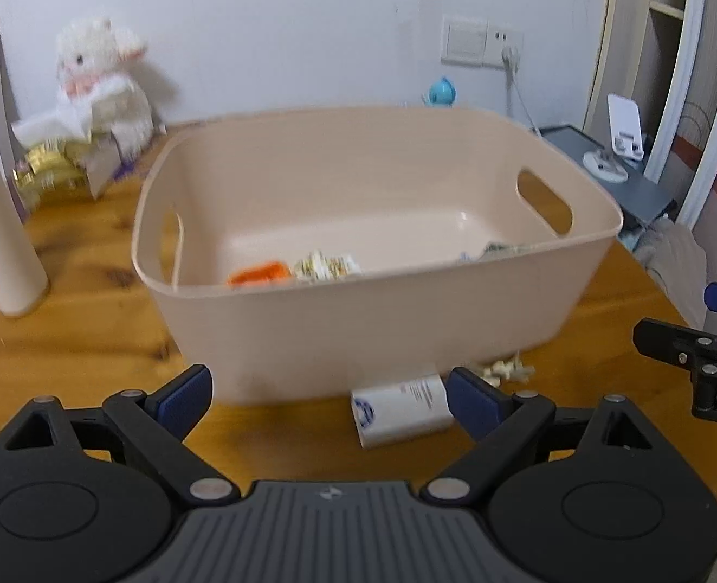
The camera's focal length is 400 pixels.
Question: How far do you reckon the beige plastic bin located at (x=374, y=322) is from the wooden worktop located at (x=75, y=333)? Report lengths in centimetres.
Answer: 25.7

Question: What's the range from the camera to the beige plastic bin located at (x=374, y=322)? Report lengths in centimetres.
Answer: 19.3

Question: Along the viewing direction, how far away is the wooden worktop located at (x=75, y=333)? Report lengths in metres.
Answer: 0.277

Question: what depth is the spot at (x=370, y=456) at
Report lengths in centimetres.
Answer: 22.8

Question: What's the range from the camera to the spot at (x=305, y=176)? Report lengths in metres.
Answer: 0.343

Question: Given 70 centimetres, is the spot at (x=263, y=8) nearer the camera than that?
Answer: Yes.

